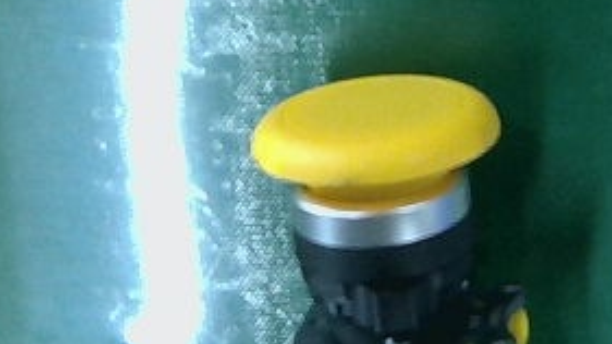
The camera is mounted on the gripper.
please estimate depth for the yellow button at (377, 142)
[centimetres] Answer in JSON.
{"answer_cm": 15.6}

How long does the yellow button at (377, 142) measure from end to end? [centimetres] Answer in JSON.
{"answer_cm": 4.0}

